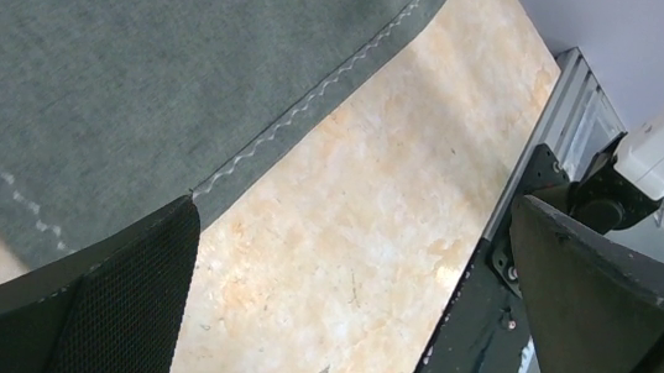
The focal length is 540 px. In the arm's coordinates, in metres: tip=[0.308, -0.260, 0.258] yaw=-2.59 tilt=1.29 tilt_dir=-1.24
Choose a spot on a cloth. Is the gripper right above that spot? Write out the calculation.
Cloth: pixel (108, 30)
Going straight down, the gripper lands at: (116, 276)
Gap right in the picture ≈ -0.031 m
Gap up in the picture ≈ 0.159 m
Picture right, in the arm's axes = (cos(yaw), sin(yaw)) = (cos(-2.59), sin(-2.59)) = (-0.852, -0.524)
Picture up, in the arm's axes = (-sin(yaw), cos(yaw)) = (0.524, -0.852)
Move = gap right × picture right + gap up × picture up = -0.031 × (-0.852, -0.524) + 0.159 × (0.524, -0.852) = (0.110, -0.119) m
Target = tip + move = (0.308, -0.260) + (0.110, -0.119) = (0.418, -0.379) m
Length of the move = √(0.110² + (-0.119)²) = 0.162 m
Lined up (within 0.02 m)? 0.162 ≥ 0.02, so no
